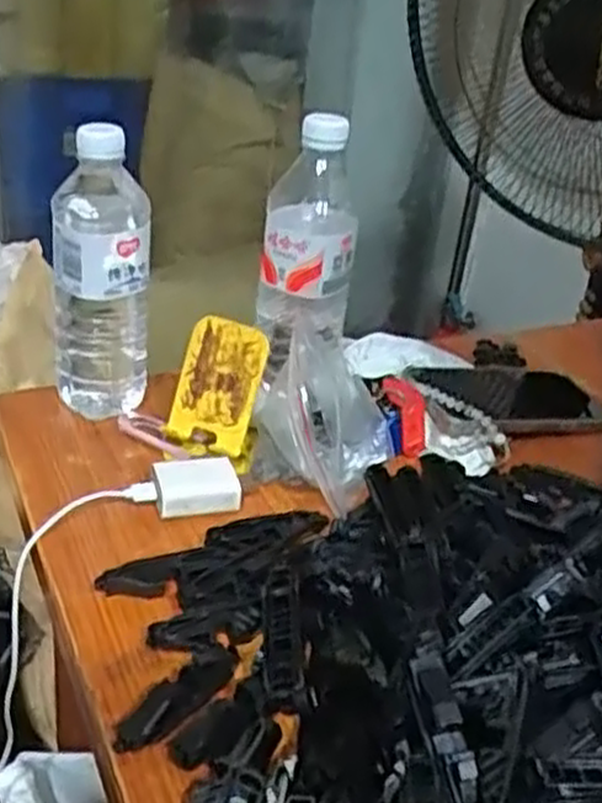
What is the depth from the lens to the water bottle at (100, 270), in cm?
64.3
